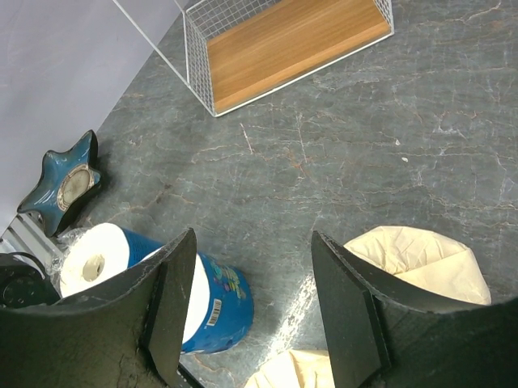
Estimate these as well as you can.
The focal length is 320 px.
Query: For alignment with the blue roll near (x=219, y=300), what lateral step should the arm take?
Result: left 0.035m
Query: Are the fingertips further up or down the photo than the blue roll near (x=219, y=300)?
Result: up
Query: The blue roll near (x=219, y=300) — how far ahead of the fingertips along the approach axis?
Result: 0.043m
